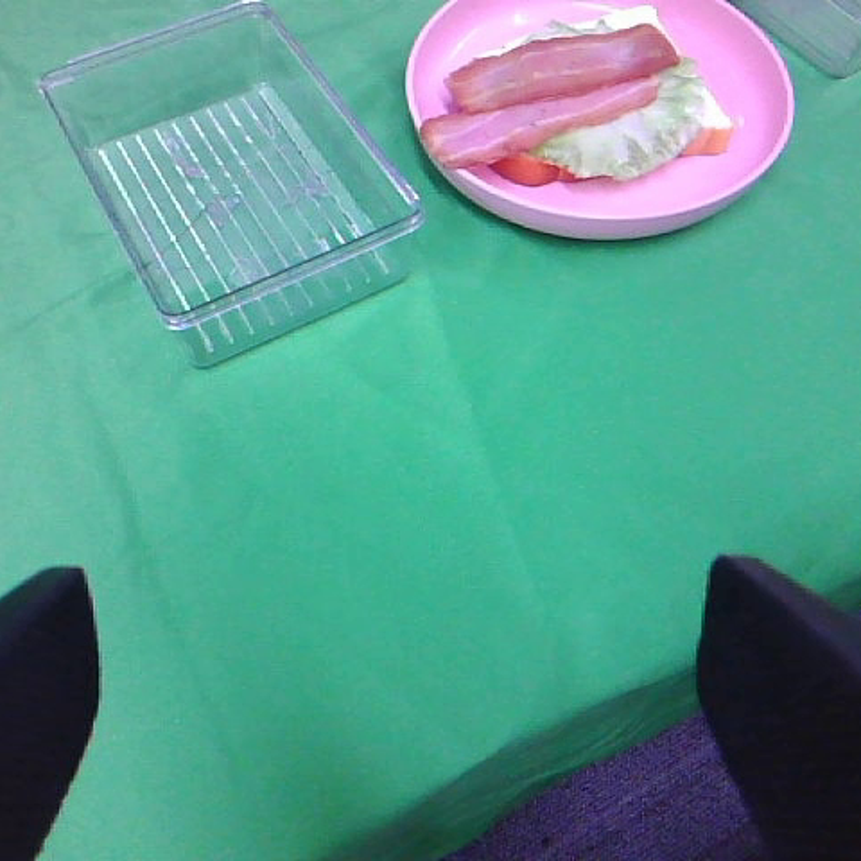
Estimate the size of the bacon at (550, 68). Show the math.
Actual size ≈ 12.6 cm
Edge pixels: (448, 87), (672, 46)
Apparent size = sqrt((672 - 448)^2 + (87 - 46)^2) = 228 px
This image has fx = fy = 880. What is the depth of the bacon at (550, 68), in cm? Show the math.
Distance from the camera = focal length * actual size / apparent size = 880 * 12.6 / 228 = 48.6 cm
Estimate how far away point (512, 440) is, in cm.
40.5
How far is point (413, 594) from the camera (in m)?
0.367
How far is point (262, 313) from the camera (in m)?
0.420
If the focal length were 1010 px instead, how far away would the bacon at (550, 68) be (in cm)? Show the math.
Distance from the camera = focal length * actual size / apparent size = 1010 * 12.6 / 228 = 55.8 cm
